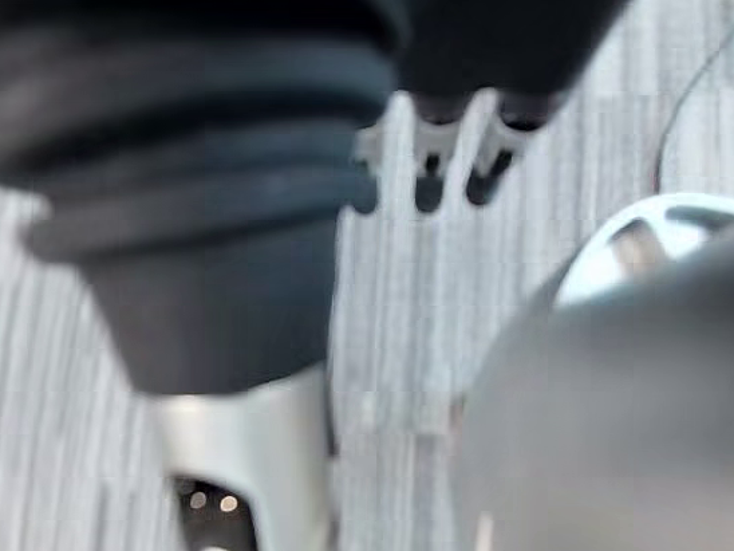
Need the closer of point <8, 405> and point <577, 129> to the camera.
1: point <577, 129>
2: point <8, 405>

1: point <577, 129>

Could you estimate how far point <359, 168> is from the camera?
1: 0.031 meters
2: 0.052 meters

2: 0.052 meters

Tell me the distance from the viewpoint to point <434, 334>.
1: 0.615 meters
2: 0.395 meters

1: 0.615 meters

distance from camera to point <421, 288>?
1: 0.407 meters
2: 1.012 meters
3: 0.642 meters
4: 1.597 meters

3: 0.642 meters

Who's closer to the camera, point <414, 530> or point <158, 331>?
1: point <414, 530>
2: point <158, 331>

2: point <158, 331>

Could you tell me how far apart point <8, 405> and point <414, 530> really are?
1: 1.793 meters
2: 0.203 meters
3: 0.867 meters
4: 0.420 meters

3: 0.867 meters

